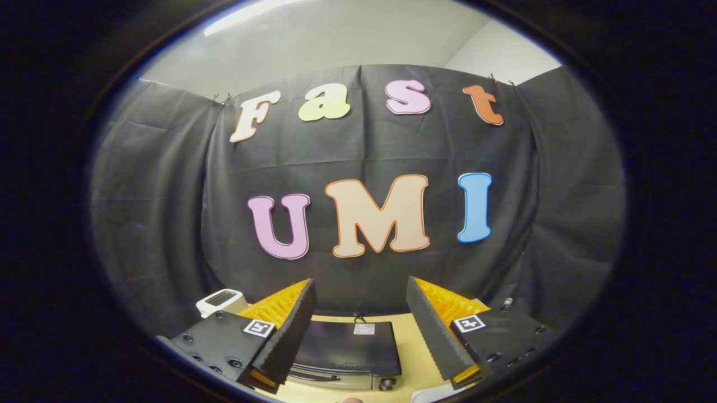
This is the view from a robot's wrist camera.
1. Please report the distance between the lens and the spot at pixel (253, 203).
It's about 70.3 cm away.
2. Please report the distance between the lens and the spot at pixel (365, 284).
It's about 65.9 cm away.
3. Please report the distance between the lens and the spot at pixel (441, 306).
It's about 9.0 cm away.
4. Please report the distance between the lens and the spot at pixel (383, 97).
It's about 65.3 cm away.
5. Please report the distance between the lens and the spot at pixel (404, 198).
It's about 62.9 cm away.
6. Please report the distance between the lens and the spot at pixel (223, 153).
It's about 73.0 cm away.
